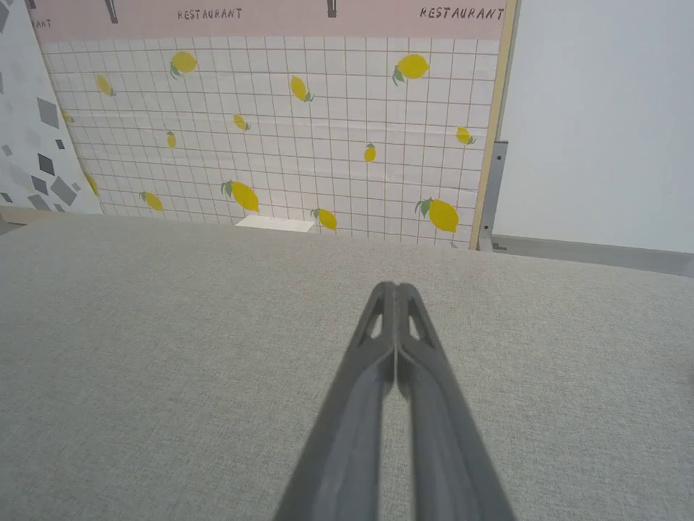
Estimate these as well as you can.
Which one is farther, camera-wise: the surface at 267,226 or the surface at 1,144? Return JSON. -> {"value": "surface at 1,144"}
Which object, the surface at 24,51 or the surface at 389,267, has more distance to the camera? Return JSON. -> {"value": "surface at 24,51"}
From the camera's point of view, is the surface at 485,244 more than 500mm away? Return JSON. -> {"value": true}
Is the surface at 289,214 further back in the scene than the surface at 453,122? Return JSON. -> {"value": true}
